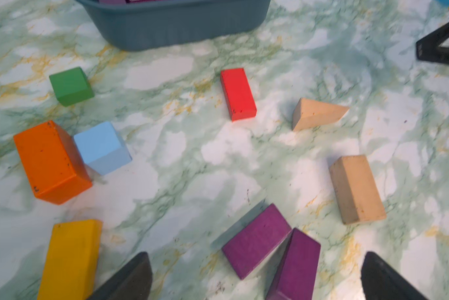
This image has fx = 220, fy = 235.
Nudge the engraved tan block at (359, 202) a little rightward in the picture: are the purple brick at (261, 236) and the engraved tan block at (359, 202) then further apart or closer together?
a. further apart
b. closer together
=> a
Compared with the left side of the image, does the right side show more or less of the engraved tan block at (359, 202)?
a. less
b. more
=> b
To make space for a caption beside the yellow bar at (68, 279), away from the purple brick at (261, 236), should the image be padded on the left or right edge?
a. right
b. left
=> b
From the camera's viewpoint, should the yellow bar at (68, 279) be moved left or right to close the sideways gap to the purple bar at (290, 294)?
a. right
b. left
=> a
